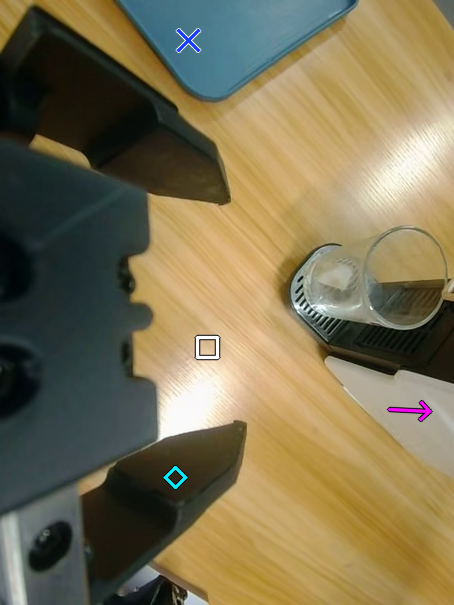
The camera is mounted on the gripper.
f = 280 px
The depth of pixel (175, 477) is 8.4 centimetres.
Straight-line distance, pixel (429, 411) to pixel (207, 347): 18.2 centimetres.
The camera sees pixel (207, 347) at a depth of 28.3 centimetres.
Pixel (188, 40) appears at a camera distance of 25.8 centimetres.
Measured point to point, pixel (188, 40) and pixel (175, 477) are 34.9 centimetres apart.
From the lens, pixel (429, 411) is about 19.4 centimetres away.
